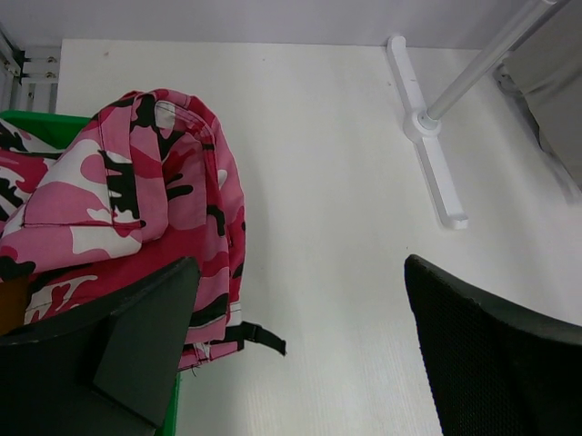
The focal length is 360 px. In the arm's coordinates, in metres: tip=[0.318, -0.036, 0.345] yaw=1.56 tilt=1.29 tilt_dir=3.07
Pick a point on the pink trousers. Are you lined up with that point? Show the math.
Pink trousers: pixel (136, 191)
Where the gripper would land if lowered straight down: (260, 327)
Gap right in the image ≈ -0.136 m
Gap up in the image ≈ 0.133 m
Image right, in the arm's axes = (cos(yaw), sin(yaw)) = (cos(1.56), sin(1.56)) = (0.011, 1.000)
Image up, in the arm's axes = (-sin(yaw), cos(yaw)) = (-1.000, 0.011)
Move = gap right * image right + gap up * image up = -0.136 * (0.011, 1.000) + 0.133 * (-1.000, 0.011) = (-0.134, -0.135) m
New position = tip + move = (0.318, -0.036) + (-0.134, -0.135) = (0.184, -0.171) m
Distance to move = sqrt((-0.134)^2 + (-0.135)^2) = 0.190 m
Lined up (within 0.02 m)? 0.190 >= 0.02, so no
